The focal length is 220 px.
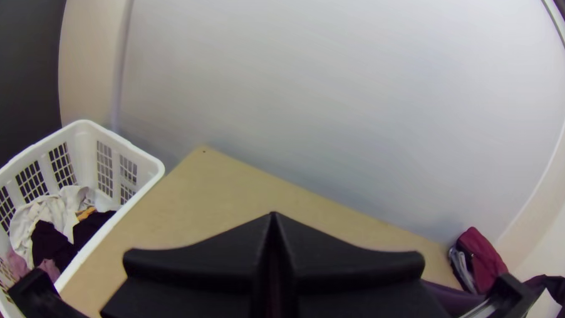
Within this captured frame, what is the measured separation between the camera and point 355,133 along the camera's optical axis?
0.565 m

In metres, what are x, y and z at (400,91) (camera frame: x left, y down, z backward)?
(-0.311, -0.176, -0.488)

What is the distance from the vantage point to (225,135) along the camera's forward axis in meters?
0.627

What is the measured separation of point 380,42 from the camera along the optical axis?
44.0cm

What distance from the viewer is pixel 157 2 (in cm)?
44.0

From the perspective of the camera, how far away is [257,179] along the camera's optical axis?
56.6cm

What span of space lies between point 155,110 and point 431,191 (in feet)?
3.176

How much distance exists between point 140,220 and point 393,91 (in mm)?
644

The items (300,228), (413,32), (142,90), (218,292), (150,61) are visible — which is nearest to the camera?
(218,292)

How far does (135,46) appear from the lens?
516mm

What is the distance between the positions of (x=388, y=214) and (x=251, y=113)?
557 millimetres

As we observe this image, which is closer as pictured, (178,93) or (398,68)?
(398,68)

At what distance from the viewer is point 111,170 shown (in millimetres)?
515

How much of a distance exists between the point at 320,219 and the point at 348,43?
1.448ft

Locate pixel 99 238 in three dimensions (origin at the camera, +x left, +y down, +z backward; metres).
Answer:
(0.312, 0.135, -0.253)

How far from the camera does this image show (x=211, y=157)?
0.566 m

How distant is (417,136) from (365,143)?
0.164 meters

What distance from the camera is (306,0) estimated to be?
418 millimetres

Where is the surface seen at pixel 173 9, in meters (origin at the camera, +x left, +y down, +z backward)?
(0.305, -0.433, -0.453)

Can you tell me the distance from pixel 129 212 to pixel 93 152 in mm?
380

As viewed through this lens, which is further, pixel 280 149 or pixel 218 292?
pixel 280 149

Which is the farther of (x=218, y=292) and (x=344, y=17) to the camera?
(x=344, y=17)

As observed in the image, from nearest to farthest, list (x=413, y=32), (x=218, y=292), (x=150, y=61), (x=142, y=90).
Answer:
(x=218, y=292) → (x=413, y=32) → (x=150, y=61) → (x=142, y=90)
